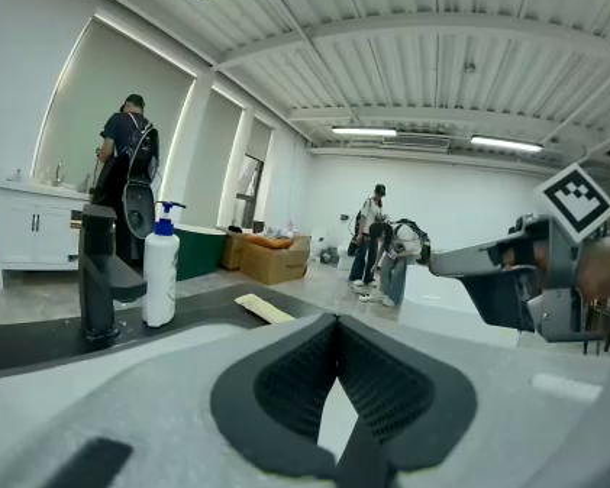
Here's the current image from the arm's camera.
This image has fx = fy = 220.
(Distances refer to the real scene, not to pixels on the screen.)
[INFO] spatial distance point column 468, row 193 to point column 174, row 141: 17.0 feet
[INFO] point column 499, row 99 to point column 232, row 173 straight line: 13.9 feet
[INFO] camera depth of point column 499, row 99: 6.0 feet
[INFO] depth to point column 260, row 197: 14.2 feet
[INFO] nearer item, point column 232, row 173 vs point column 174, row 141: Point column 174, row 141
[INFO] measured distance point column 260, row 197 to point column 519, row 180: 17.4 feet
